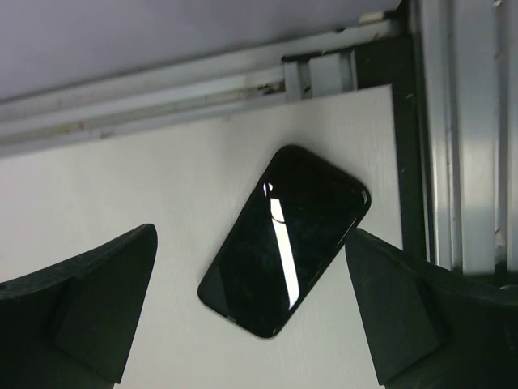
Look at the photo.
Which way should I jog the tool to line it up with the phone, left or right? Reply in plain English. Measured against the claw, the phone lies right.
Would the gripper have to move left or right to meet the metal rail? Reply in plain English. To center on the metal rail, the arm must translate left.
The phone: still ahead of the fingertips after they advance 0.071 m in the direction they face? no
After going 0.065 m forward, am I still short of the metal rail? yes
